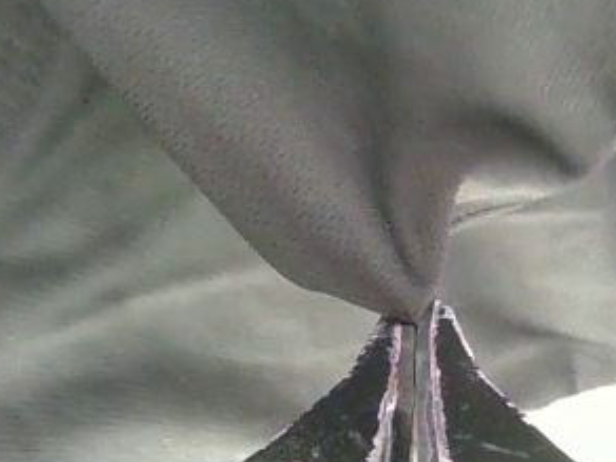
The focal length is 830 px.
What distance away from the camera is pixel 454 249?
0.744ft

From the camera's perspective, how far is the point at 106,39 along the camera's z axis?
13.7cm

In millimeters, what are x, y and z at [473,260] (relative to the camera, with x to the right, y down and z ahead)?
(48, 8, 234)

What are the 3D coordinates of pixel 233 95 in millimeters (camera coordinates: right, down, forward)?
(-12, -22, 136)

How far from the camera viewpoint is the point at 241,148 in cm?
13.6

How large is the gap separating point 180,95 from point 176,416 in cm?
10.2

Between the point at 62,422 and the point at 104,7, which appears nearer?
the point at 104,7

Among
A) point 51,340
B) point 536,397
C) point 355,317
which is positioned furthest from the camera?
point 536,397

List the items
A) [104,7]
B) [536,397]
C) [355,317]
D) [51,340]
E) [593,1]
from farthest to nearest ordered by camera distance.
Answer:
[536,397]
[355,317]
[51,340]
[593,1]
[104,7]

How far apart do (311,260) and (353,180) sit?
15 mm

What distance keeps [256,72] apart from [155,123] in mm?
18

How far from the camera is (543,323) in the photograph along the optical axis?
0.876ft

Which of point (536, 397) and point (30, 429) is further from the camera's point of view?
point (536, 397)

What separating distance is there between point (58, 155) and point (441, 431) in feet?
0.333

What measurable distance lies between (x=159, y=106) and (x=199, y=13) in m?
0.018

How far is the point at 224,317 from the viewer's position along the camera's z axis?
0.661ft

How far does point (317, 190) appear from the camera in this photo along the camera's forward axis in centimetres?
13.7

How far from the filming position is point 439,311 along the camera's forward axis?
0.475 ft

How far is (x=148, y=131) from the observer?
0.168 meters

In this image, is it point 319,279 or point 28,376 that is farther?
point 28,376

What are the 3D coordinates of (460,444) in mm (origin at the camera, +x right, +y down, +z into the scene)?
(16, 22, 85)

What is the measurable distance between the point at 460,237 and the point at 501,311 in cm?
3.9

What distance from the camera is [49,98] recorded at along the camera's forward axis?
15.6 cm
